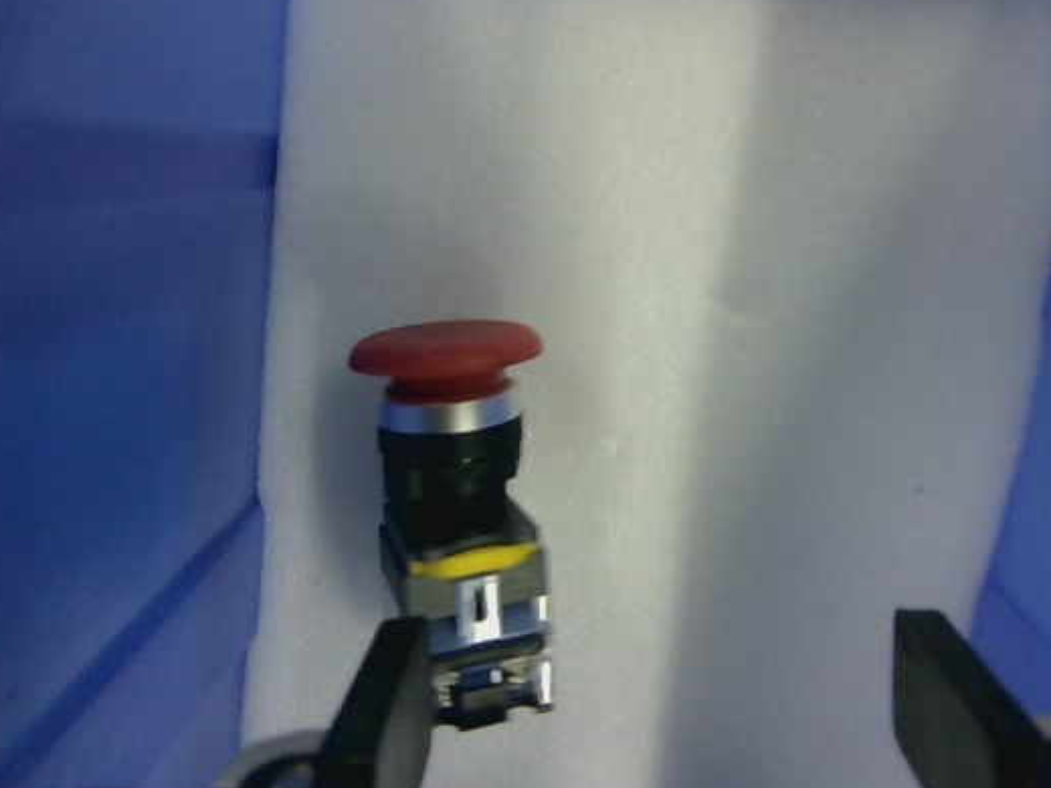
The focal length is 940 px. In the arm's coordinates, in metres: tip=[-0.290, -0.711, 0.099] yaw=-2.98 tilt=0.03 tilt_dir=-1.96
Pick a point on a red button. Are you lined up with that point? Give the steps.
Red button: pixel (437, 362)
Where the gripper would land: (635, 534)
Offset right in the image ≈ -0.039 m
Offset up in the image ≈ 0.046 m
Image right, in the arm's axes = (cos(yaw), sin(yaw)) = (cos(-2.98), sin(-2.98)) = (-0.987, -0.161)
Image up, in the arm's axes = (-sin(yaw), cos(yaw)) = (0.161, -0.987)
Move = offset right × image right + offset up × image up = -0.039 × (-0.987, -0.161) + 0.046 × (0.161, -0.987) = (0.046, -0.039) m
Target = tip + move = (-0.290, -0.711) + (0.046, -0.039) = (-0.244, -0.750) m
Distance to move = √(0.046² + (-0.039)²) = 0.060 m
Lined up (within 0.02 m)? 0.060 ≥ 0.02, so no
